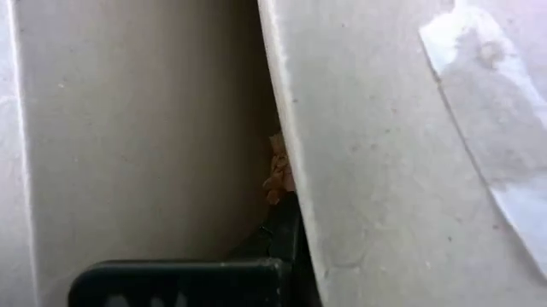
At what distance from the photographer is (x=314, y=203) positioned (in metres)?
0.054

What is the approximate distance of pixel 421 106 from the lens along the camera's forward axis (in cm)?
5.5

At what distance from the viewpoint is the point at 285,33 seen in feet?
0.192

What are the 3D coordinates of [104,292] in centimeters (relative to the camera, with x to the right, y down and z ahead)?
(-2.3, 1.8, 3.6)

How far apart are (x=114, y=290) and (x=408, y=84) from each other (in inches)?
2.42

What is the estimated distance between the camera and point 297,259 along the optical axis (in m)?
0.059

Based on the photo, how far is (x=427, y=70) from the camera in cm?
5.6

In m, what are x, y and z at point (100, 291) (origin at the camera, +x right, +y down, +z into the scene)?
(-0.023, 0.018, 0.036)

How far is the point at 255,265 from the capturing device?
0.035 meters

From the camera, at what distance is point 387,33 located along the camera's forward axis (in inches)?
2.33

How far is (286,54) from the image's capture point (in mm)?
58

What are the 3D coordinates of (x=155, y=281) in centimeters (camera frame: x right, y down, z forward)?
(-1.6, 1.6, 3.5)

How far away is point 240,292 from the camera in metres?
0.036

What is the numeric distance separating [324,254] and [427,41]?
49 millimetres
